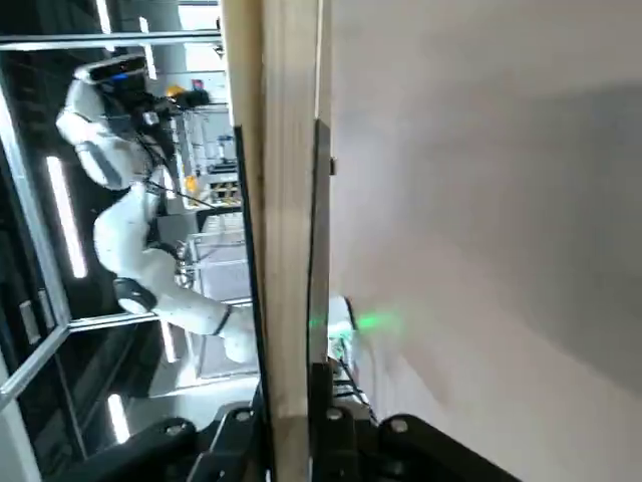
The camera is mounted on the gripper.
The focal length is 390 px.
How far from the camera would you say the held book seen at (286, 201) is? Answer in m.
0.094 meters
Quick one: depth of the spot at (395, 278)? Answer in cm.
80.0 centimeters
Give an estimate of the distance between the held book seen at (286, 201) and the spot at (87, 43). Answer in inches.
71.0 inches
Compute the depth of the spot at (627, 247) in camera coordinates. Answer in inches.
11.7 inches
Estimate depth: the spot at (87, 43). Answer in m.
1.471 meters
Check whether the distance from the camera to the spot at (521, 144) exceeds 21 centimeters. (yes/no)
yes
